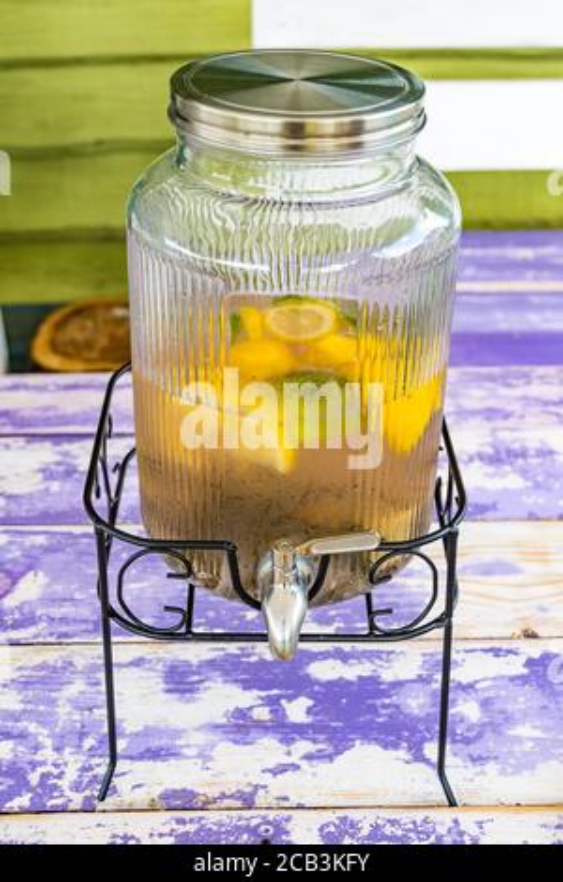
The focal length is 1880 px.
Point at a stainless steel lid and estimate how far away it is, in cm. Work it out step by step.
Location: (297, 102)
Edges: (171, 98), (421, 104)
Size in pixels = √((421 − 171)² + (104 − 98)²) = 250 px
Real size ≈ 11.6 cm
Depth = focal length × real size ÷ size in pixels = 1880 × 11.6 ÷ 250 = 87.2 cm
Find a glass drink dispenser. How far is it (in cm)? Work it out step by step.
Location: (291, 321)
Edges: (280, 653), (297, 51)
Size in pixels = √((297 − 280)² + (653 − 51)²) = 602 px
Real size ≈ 29.0 cm
Depth = focal length × real size ÷ size in pixels = 1880 × 29.0 ÷ 602 = 90.6 cm
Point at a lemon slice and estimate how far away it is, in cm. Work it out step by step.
Location: (301, 321)
Edges: (265, 321), (336, 318)
Size in pixels = √((336 − 265)² + (321 − 318)²) = 71 px
Real size ≈ 3.4 cm
Depth = focal length × real size ÷ size in pixels = 1880 × 3.4 ÷ 71 = 90.0 cm
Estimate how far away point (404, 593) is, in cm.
108.9
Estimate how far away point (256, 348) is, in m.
0.90
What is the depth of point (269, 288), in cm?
89.4
